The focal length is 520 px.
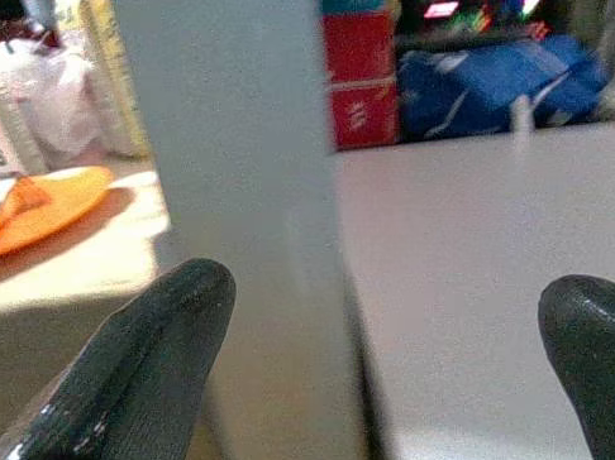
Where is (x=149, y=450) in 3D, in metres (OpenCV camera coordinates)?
(-0.021, 0.030, 0.070)

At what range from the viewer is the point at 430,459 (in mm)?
259

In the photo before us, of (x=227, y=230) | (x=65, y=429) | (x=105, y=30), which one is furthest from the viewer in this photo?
(x=105, y=30)

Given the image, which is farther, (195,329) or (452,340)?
(452,340)

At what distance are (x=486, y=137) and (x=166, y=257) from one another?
28.01 inches

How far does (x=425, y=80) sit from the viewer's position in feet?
2.842

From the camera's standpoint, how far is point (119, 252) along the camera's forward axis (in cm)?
35.4

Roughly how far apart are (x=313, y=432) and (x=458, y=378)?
0.115m

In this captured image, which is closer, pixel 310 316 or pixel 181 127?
pixel 181 127

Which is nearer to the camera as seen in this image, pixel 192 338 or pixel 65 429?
pixel 65 429

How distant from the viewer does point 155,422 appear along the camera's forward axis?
2.81 inches

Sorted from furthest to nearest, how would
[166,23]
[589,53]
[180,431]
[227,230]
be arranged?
[589,53] → [227,230] → [166,23] → [180,431]

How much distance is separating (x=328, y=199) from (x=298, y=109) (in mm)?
51

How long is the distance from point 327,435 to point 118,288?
17.7cm

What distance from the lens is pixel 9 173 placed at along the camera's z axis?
1.944ft

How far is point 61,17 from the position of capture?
61.5 cm

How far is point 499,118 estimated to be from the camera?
2.756 feet

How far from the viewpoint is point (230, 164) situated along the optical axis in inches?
10.81

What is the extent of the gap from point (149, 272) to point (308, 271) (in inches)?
3.72

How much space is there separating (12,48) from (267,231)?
490 mm

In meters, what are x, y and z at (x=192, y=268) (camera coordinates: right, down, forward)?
(-0.021, 0.007, 0.096)

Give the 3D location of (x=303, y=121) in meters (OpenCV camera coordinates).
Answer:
(-0.002, -0.055, 0.266)

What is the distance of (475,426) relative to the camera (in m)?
0.275
